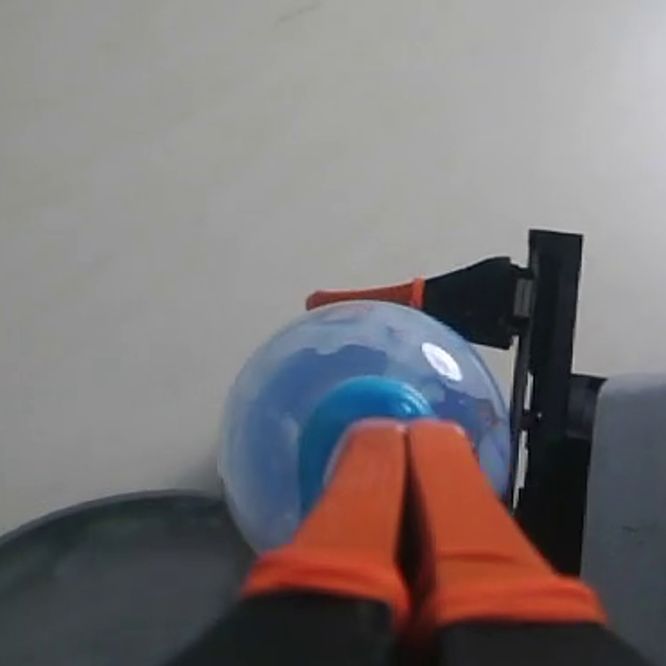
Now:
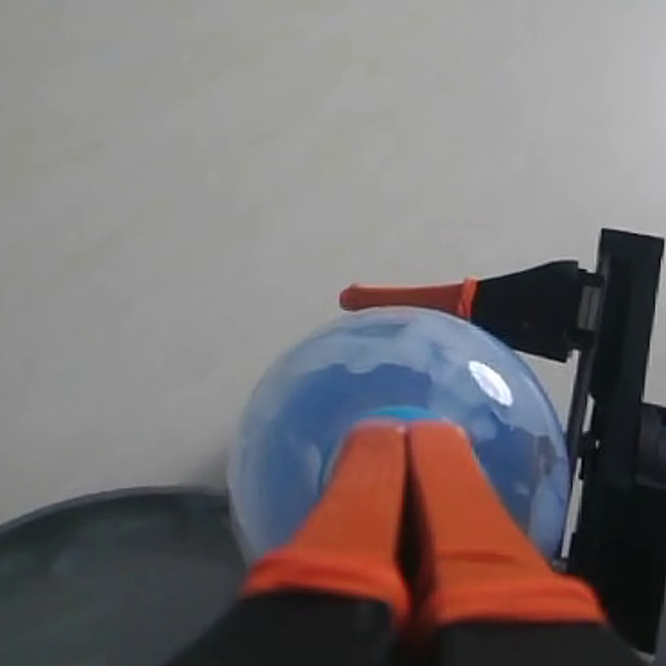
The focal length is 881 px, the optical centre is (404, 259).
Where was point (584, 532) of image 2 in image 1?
[527, 484]
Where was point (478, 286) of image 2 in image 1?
[426, 283]
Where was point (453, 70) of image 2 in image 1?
[402, 100]
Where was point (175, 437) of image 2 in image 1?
[162, 447]
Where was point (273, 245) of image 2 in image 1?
[245, 266]
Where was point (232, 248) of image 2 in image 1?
[207, 272]
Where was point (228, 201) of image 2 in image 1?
[201, 229]
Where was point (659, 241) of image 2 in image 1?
[579, 237]
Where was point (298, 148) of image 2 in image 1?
[264, 177]
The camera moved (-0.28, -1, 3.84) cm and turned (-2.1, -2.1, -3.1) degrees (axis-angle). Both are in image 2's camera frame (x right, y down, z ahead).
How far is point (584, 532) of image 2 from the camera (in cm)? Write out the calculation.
Match in image 1: (527, 484)
Lens distortion: small
Without the rotation = (527, 484) rotated by (2.1, 2.1, 3.1) degrees = (547, 458)
Parallax in y = 458 - 532 = -74 px
Pixels from centre = 458 - 259 = 199 px
Depth = (focal length * move down - pixels from centre * move ahead) / parallax = (881 * (-1) - 199 * 3.84) / (-74) = (-881 - 764.16) / (-74) = -1645.16 / (-74) = 22.2 cm
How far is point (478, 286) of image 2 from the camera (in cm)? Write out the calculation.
Match in image 1: (426, 283)
Lens distortion: small
Without the rotation = (426, 283) rotated by (2.1, 2.1, 3.1) degrees = (458, 253)
Parallax in y = 253 - 286 = -33 px
Pixels from centre = 253 - 259 = -6 px
Depth = (focal length * move down - pixels from centre * move ahead) / parallax = (881 * (-1) - (-6) * 3.84) / (-33) = (-881 - (-23.04)) / (-33) = -857.96 / (-33) = 26.0 cm
